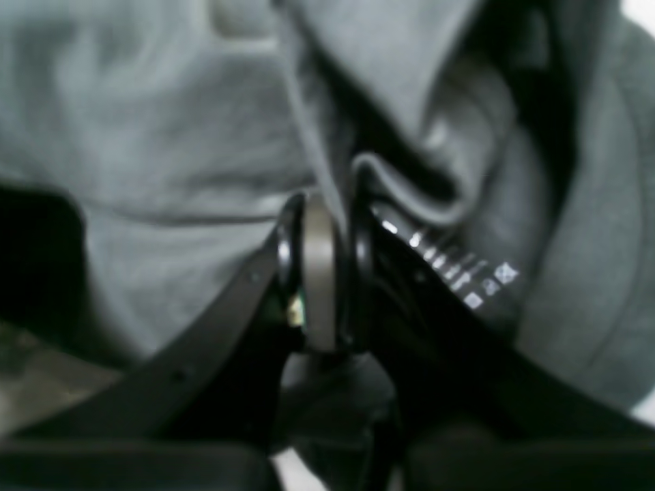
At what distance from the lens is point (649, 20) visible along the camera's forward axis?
122 millimetres

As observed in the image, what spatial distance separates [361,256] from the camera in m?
0.090

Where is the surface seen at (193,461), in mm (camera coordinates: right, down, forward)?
(-13, 21, 37)

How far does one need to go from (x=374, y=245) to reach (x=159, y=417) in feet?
0.192

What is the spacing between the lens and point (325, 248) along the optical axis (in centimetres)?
9.0

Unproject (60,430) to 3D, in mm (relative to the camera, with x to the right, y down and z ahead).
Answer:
(-34, 24, 48)

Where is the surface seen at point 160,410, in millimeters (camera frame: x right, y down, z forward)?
(-23, 22, 51)

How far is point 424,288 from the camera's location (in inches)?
3.09

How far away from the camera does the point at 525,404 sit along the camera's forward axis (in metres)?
0.052

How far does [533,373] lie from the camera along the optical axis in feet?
0.189

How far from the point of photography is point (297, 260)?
0.091 meters

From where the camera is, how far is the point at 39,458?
3.7 cm

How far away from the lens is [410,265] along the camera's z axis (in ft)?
0.279
